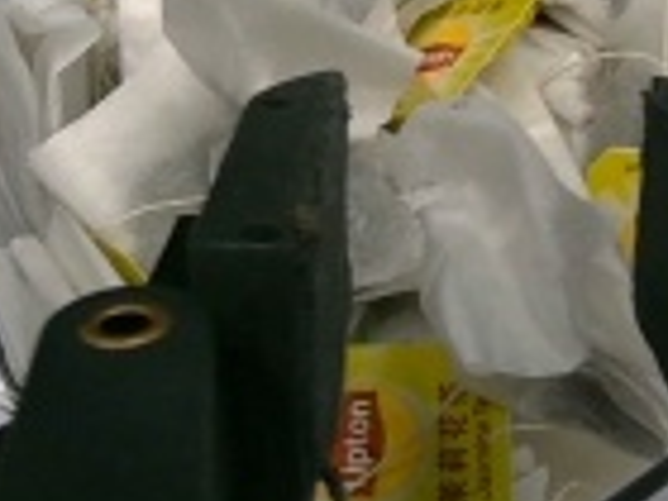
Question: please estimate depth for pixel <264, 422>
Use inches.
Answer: 3.0 inches

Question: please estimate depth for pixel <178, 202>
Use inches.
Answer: 6.4 inches

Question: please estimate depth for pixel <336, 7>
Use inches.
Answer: 6.0 inches

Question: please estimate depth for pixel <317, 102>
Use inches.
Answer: 3.7 inches

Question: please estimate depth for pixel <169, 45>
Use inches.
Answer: 6.6 inches

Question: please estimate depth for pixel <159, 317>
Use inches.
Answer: 2.8 inches

